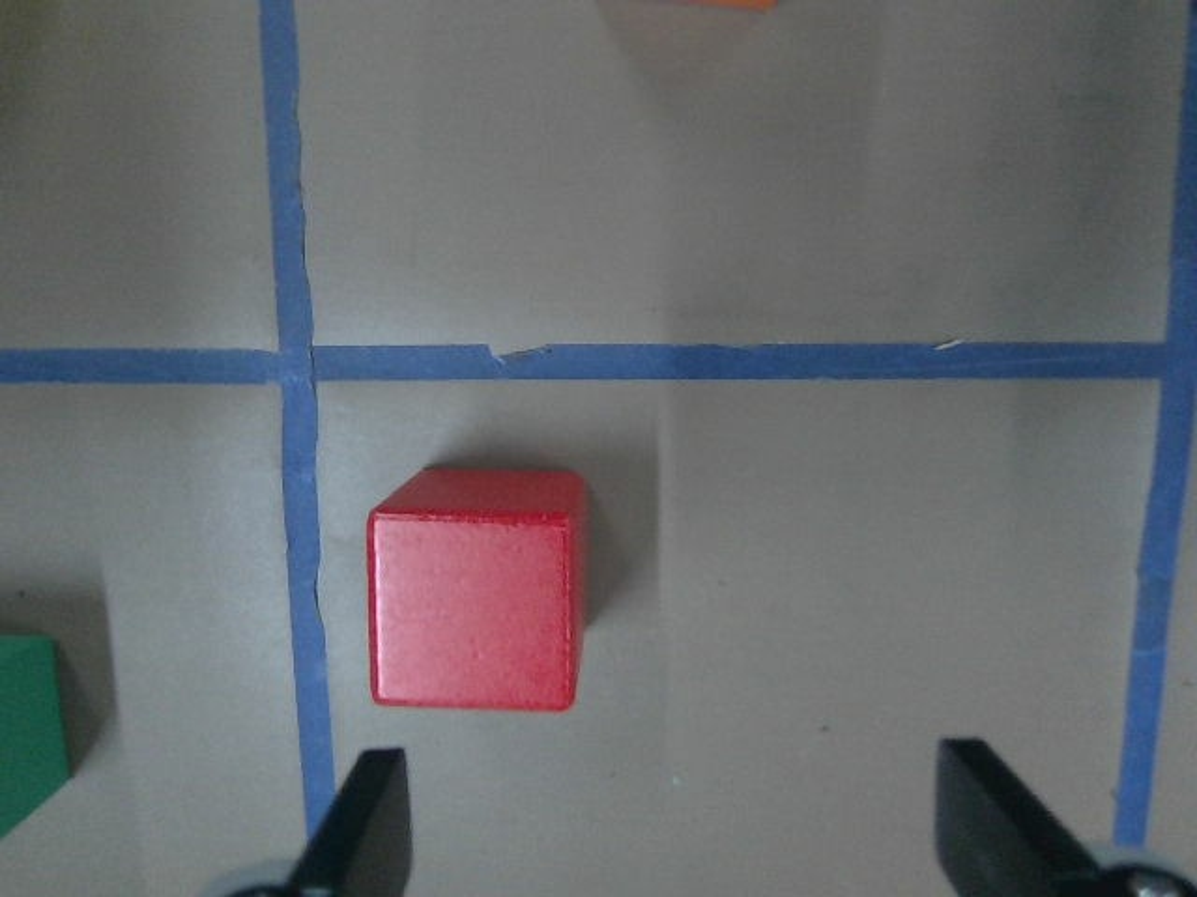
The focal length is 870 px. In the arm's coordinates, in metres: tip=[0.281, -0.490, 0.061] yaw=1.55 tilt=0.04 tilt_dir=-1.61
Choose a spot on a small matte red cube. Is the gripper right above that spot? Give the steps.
Small matte red cube: at (474, 591)
Where the gripper would land: (656, 628)
Gap right in the image: about -0.040 m
Gap up in the image: about 0.025 m
Image right, in the arm's axes = (cos(yaw), sin(yaw)) = (cos(1.55), sin(1.55)) = (0.021, 1.000)
Image up, in the arm's axes = (-sin(yaw), cos(yaw)) = (-1.000, 0.021)
Move = gap right * image right + gap up * image up = -0.040 * (0.021, 1.000) + 0.025 * (-1.000, 0.021) = (-0.026, -0.039) m
Goal = tip + move = (0.281, -0.490) + (-0.026, -0.039) = (0.255, -0.529) m
Distance to move = sqrt((-0.026)^2 + (-0.039)^2) = 0.047 m
Lined up (within 0.02 m)? 0.047 >= 0.02, so no
